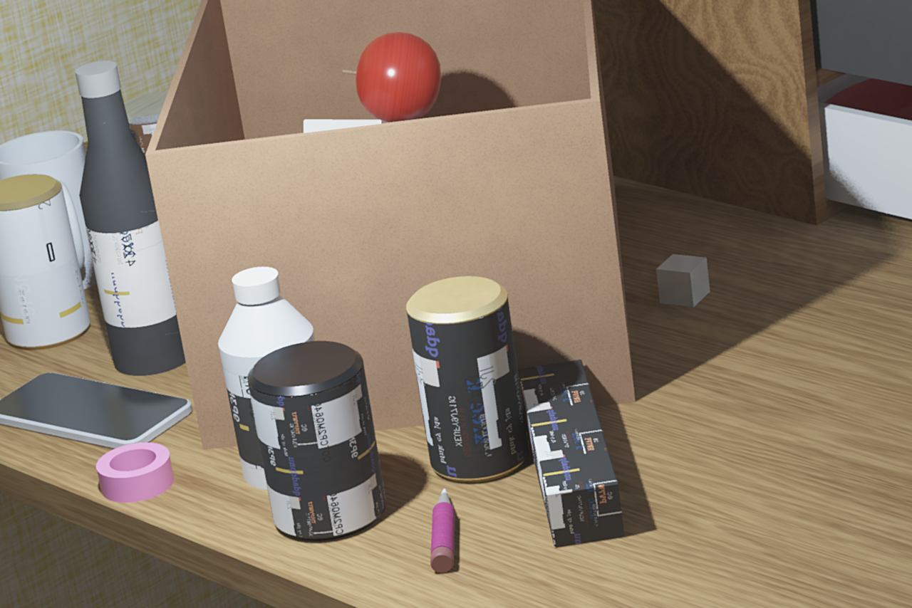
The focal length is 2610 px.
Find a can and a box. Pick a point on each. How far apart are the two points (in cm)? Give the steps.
Can: pixel (317, 440), depth ≈ 162.6 cm
Box: pixel (570, 454), depth ≈ 163.9 cm
Difference in the image plane ≈ 15.9 cm
Depth difference = 163.9 − 162.6 = 1.3 cm
Straight-line distance = √(difference in the image plane² + depth difference²) = √(15.9² + 1.3²) = 16.0 cm
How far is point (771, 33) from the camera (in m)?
1.98
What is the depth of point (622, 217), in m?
2.08
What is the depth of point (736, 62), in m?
2.01
